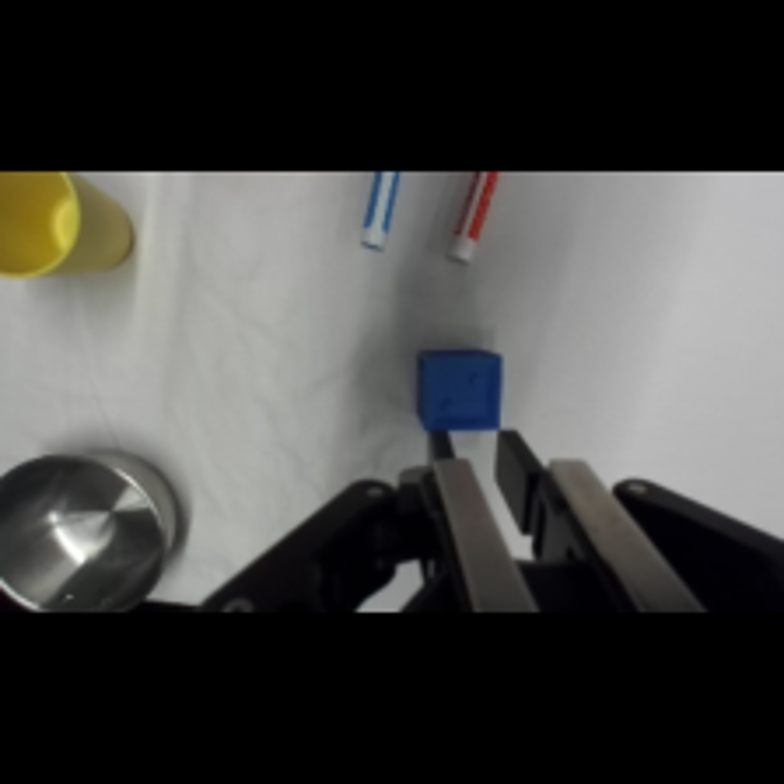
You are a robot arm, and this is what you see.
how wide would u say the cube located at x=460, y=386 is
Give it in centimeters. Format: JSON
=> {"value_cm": 5.9}
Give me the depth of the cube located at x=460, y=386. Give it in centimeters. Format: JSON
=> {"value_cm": 30.3}
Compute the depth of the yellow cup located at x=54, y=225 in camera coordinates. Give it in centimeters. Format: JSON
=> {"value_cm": 30.9}
